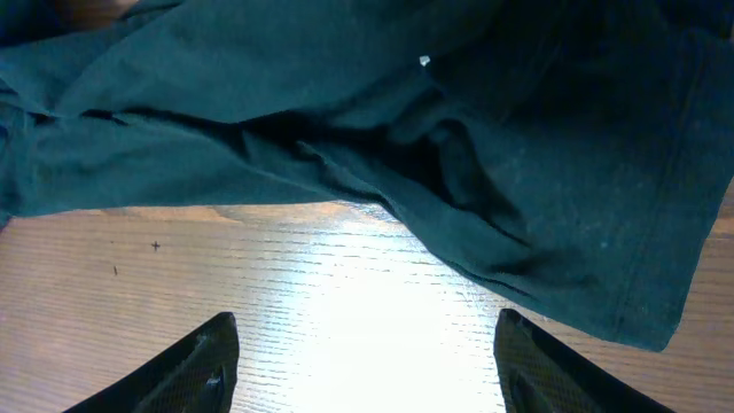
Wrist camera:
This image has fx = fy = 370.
Camera distance of the point at (426,353)?
[a] 356 millimetres
[b] 193 millimetres
[b] 193 millimetres
Is the point at (535,343) farther from the camera than the point at (658,312), or is it the other way around?
[a] the point at (535,343)
[b] the point at (658,312)
[b] the point at (658,312)
Now determine: the point at (223,165) or the point at (180,67), which is farther from the camera?
[a] the point at (223,165)
[b] the point at (180,67)
[a] the point at (223,165)
Please tell me the depth of the point at (710,29) as seen from the camera.
[a] 90 millimetres
[b] 142 millimetres
[b] 142 millimetres
I'd like the distance from the camera to the point at (582,244).
[a] 82 millimetres
[b] 329 millimetres
[c] 164 millimetres
[c] 164 millimetres
Find the real distance, not the image one, between the point at (710,29) and the point at (223,165).
[a] 792 millimetres
[b] 1517 millimetres
[c] 413 millimetres
[d] 215 millimetres
[d] 215 millimetres
how far away is the point at (535,343) from the point at (180,67)
[a] 67 millimetres
[b] 43 millimetres
[c] 106 millimetres
[d] 166 millimetres
[d] 166 millimetres
